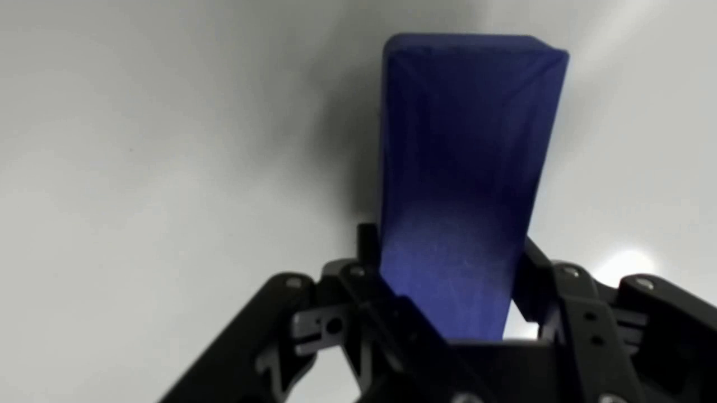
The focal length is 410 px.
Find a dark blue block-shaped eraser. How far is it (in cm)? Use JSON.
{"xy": [474, 84], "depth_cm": 12.1}
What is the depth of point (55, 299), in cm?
19.5
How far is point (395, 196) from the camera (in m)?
0.135
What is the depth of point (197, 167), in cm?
17.7
